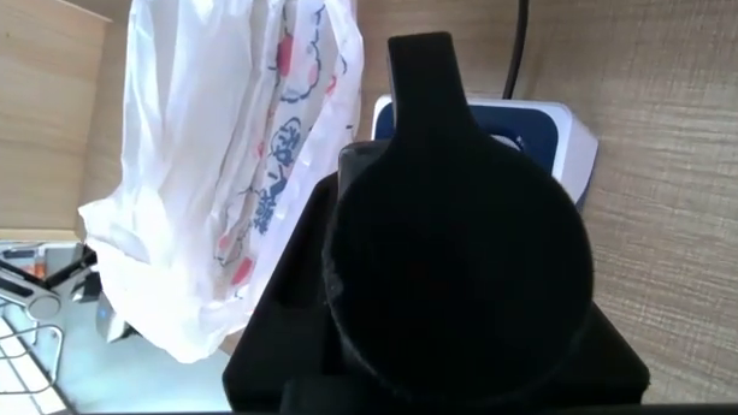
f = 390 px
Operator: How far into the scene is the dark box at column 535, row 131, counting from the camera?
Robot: about 15.2 centimeters
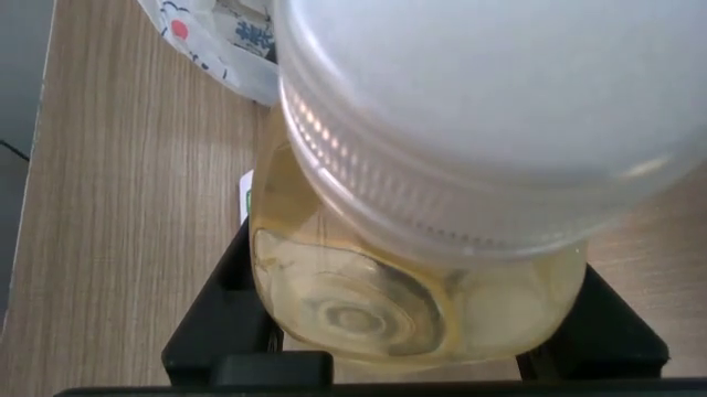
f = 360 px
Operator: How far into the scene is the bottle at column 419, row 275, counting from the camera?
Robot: about 6.9 centimeters
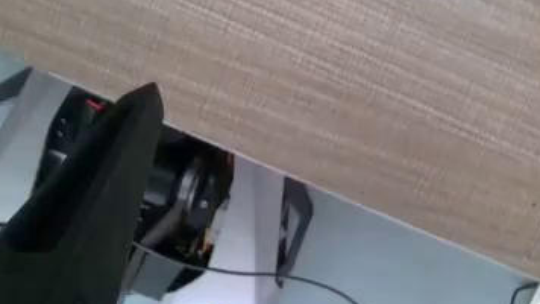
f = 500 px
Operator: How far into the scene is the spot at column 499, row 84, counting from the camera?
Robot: about 26.8 centimeters
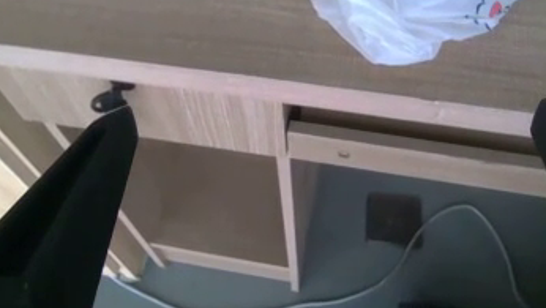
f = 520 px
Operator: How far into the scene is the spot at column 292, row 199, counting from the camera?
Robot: about 65.0 centimeters
